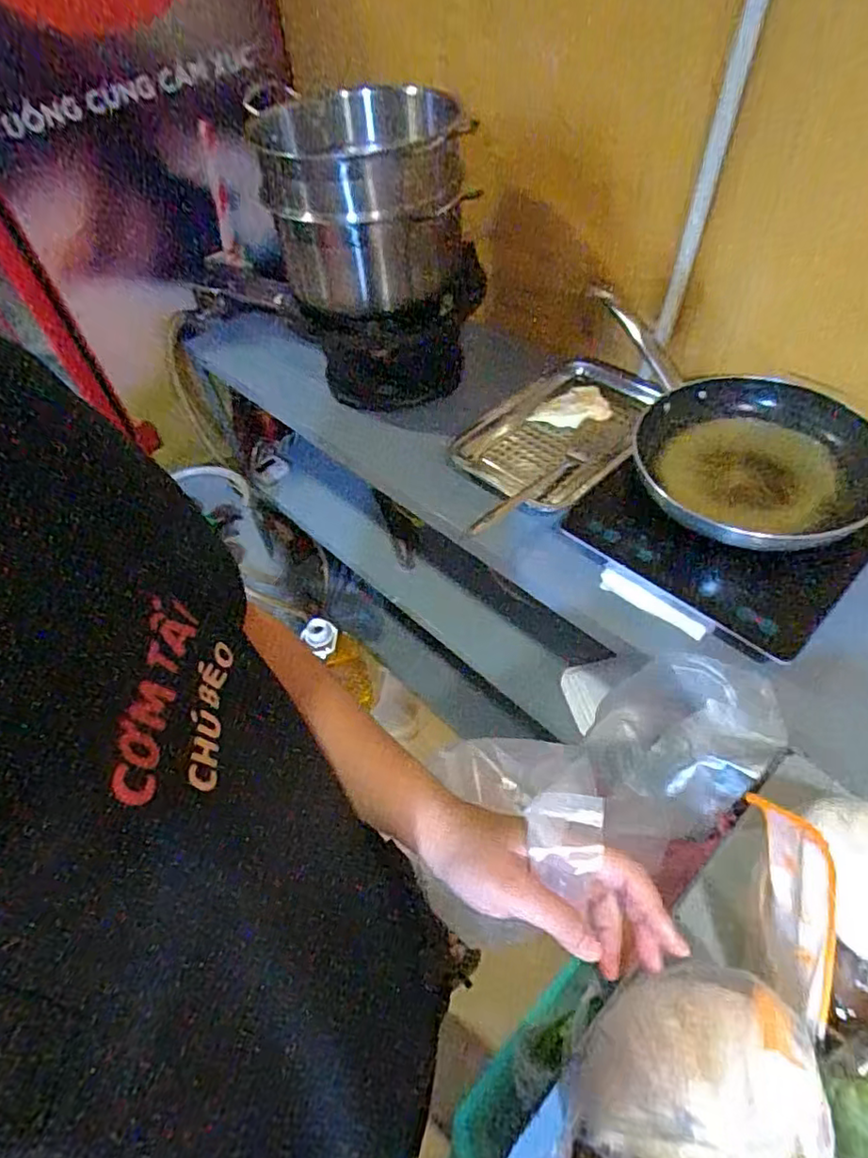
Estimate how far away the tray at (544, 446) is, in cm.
88.4
